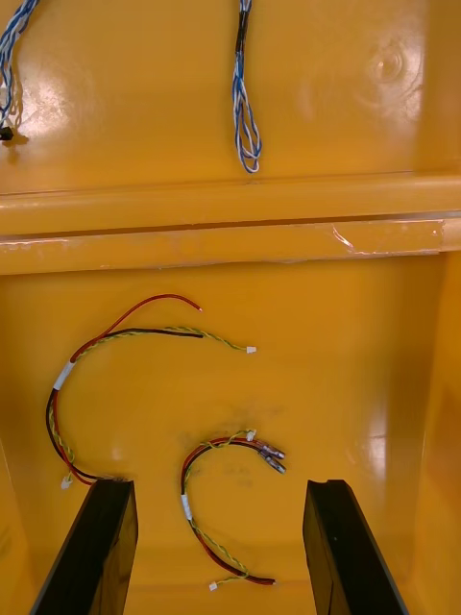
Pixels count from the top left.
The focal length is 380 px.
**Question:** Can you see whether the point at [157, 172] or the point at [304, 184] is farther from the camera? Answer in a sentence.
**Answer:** My answer is the point at [157, 172].

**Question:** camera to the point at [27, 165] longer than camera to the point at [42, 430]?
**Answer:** no

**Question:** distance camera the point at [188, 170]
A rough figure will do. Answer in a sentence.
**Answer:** The camera is 22 centimeters from the point at [188, 170].

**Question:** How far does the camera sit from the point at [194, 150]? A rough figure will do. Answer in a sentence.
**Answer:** Its depth is about 21 centimeters.

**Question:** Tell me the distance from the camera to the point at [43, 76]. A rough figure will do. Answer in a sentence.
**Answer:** It's roughly 20 centimeters from the lens.

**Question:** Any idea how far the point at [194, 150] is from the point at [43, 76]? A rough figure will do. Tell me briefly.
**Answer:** Roughly 9 centimeters.

